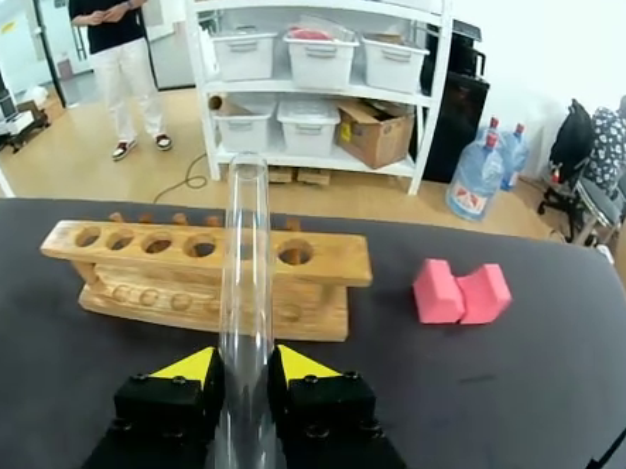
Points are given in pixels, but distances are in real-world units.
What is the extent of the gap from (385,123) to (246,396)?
1425mm

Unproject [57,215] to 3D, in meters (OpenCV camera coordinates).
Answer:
(-0.341, -0.029, 0.294)

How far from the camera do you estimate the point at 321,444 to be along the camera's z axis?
6.1 centimetres

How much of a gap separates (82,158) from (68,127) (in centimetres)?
98.9

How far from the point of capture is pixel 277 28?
4.677ft

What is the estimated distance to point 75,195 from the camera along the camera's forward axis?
147.9cm

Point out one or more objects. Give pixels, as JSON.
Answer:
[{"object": "dark bench", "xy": [4, 352]}, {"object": "wooden rack", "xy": [201, 273]}, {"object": "clear glass test tube", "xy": [243, 324]}]

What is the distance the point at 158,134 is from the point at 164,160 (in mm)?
256

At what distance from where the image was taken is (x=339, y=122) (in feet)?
4.593

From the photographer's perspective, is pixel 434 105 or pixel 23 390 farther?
pixel 434 105

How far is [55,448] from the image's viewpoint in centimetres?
11.8

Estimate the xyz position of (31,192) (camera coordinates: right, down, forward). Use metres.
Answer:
(-2.060, -0.342, 1.474)

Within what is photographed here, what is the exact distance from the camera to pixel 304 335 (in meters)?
0.222

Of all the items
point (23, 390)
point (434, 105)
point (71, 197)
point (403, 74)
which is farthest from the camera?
point (71, 197)

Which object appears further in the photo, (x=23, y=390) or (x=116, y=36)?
(x=116, y=36)

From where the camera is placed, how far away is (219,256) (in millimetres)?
171

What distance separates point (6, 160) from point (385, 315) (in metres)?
3.679

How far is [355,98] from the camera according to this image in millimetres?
1523
